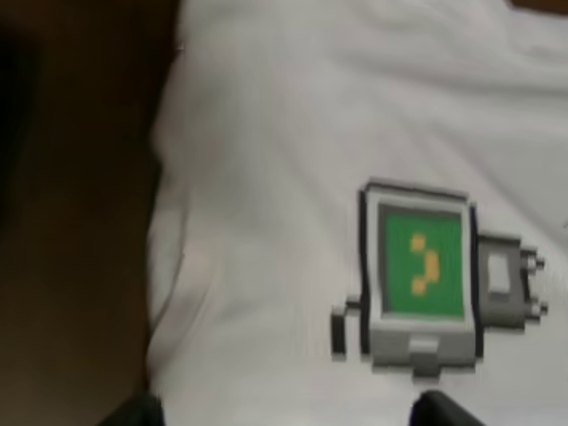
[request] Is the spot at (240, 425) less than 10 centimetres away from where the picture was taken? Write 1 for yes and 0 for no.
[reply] 0
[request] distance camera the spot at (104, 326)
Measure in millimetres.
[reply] 248 millimetres.
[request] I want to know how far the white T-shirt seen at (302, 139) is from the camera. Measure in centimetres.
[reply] 29.9 centimetres.
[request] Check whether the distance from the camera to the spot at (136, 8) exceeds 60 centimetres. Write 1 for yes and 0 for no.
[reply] 0
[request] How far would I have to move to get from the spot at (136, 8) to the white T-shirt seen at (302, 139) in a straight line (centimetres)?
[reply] 11.3 centimetres.
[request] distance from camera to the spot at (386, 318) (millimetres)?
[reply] 297 millimetres.
